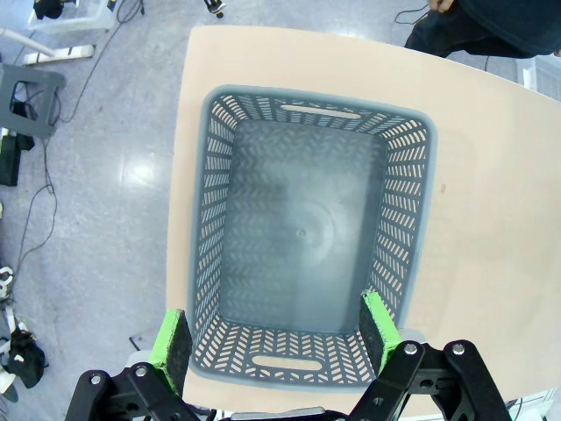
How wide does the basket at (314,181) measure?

About 8.6 in.

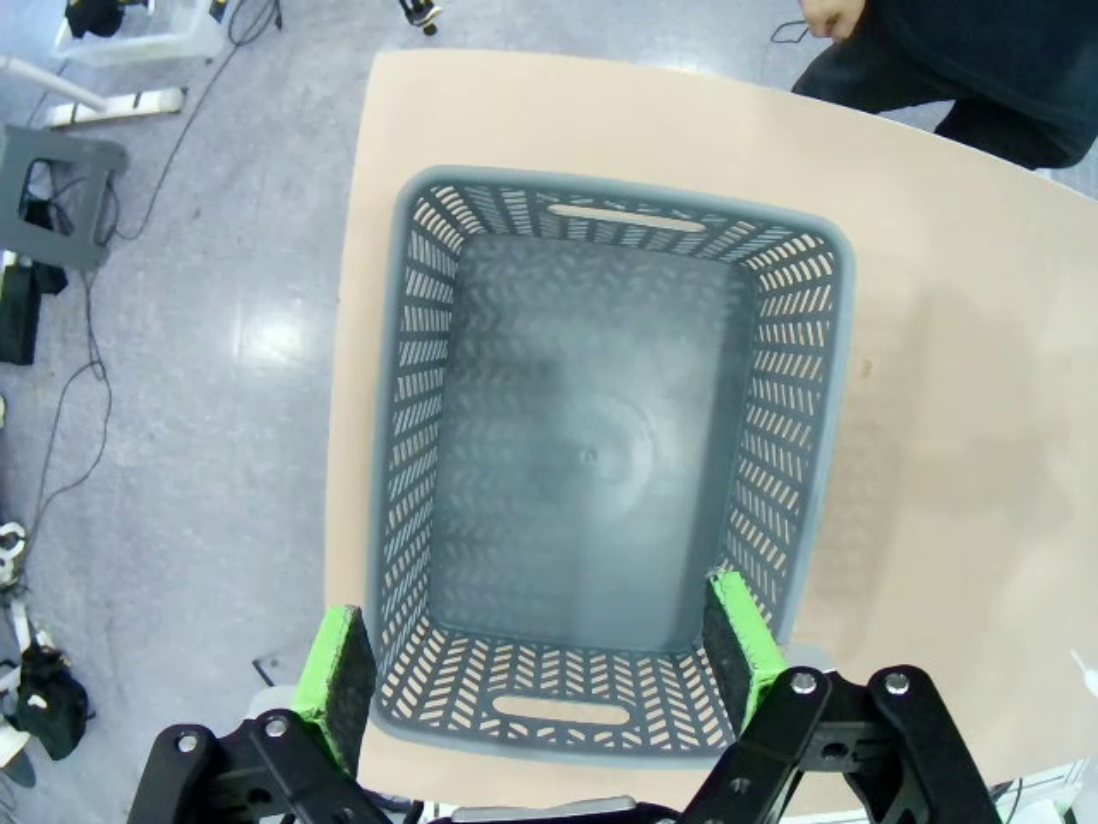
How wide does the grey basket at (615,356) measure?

About 8.7 in.

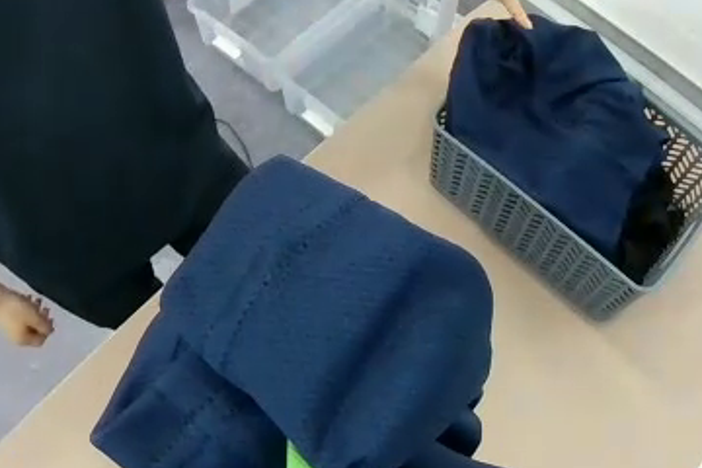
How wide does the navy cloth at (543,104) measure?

About 10.1 in.

